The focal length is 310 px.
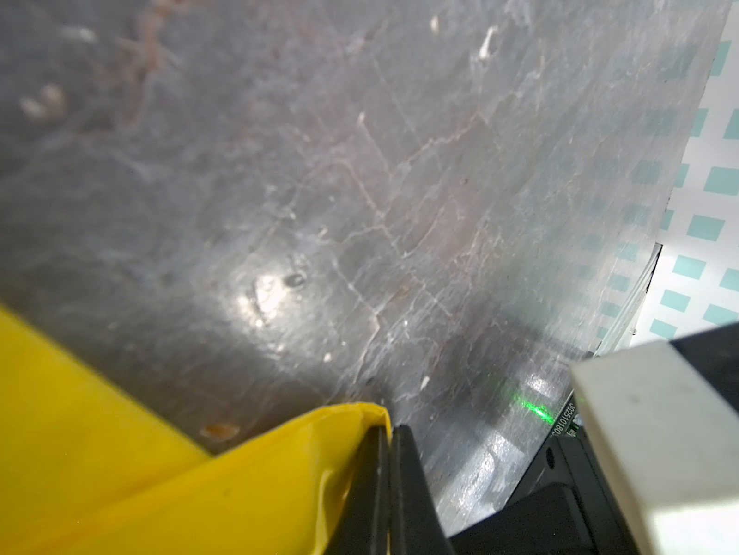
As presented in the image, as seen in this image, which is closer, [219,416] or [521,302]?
[219,416]

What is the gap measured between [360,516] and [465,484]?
13.4cm

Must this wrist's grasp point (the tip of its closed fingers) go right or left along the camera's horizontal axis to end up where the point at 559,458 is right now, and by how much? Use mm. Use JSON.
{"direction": "right", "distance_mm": 72}

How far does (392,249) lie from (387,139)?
0.024 meters

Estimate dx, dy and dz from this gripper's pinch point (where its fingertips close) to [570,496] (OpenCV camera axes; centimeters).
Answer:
(6.6, 2.4, 1.2)

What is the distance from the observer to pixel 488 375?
14.4 cm

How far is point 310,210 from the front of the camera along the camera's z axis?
5.9 centimetres

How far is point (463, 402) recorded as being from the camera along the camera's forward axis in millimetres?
135

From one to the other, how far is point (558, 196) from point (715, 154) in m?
0.391

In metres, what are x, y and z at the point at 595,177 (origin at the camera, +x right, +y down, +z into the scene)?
(0.118, -0.049, 0.154)

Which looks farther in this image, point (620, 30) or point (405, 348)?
point (620, 30)

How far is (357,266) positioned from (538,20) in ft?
0.280

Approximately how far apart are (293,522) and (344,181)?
0.243ft

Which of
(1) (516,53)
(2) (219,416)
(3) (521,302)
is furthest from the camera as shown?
(3) (521,302)

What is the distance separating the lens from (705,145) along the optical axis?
335 mm

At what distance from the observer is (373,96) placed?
60mm

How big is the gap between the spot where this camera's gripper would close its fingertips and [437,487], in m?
0.072

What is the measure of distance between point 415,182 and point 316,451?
0.065 meters

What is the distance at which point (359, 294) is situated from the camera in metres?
0.075

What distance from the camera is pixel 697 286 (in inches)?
16.17

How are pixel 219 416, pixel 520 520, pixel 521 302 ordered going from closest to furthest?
pixel 219 416
pixel 520 520
pixel 521 302

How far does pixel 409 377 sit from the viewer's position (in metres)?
0.101

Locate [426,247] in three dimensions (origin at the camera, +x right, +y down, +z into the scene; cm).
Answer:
(1.6, -0.8, 8.5)

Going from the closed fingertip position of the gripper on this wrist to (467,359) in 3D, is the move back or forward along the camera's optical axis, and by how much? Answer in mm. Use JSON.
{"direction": "forward", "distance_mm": 28}

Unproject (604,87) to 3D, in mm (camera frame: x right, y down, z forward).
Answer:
(104, -78, 128)

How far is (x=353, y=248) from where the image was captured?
6.9 centimetres

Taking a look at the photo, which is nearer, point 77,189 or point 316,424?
point 77,189
